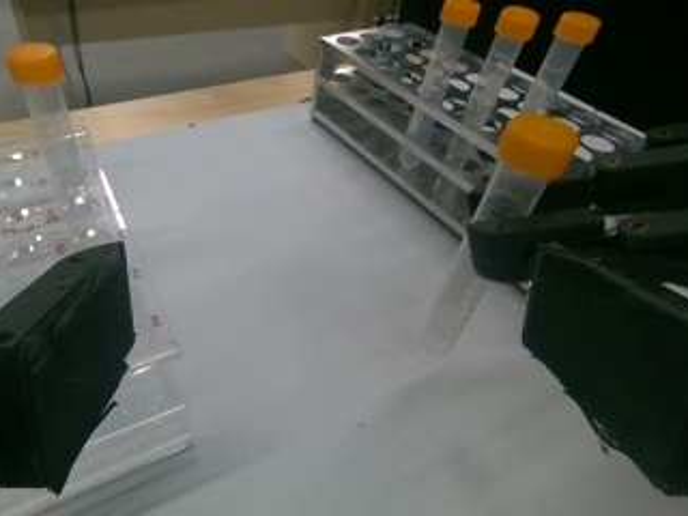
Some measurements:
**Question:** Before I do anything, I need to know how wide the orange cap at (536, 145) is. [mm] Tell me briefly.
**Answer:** 20mm

